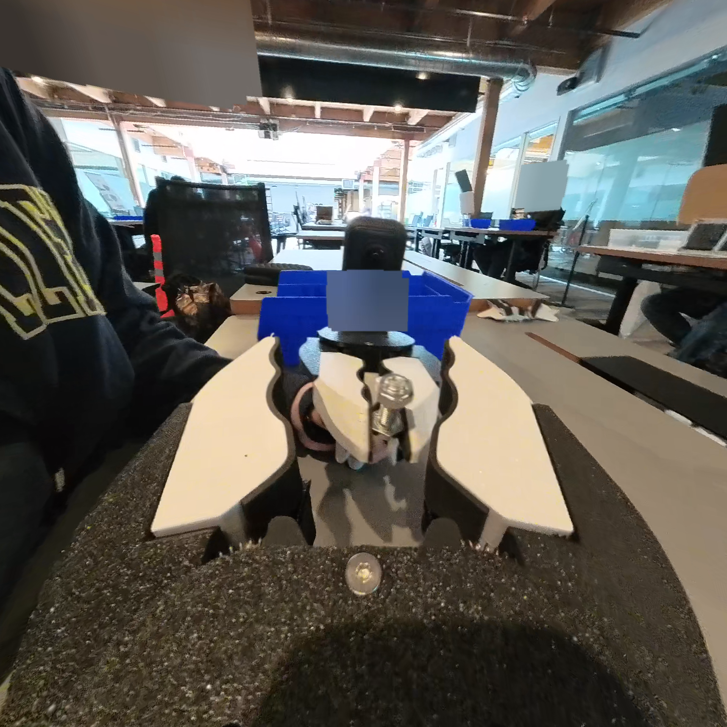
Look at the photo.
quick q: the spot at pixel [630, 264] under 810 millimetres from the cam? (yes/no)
No.

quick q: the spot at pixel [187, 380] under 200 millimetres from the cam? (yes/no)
No.

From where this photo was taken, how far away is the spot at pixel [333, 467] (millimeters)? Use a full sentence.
Measured from the camera, the spot at pixel [333, 467] is 261 millimetres away.

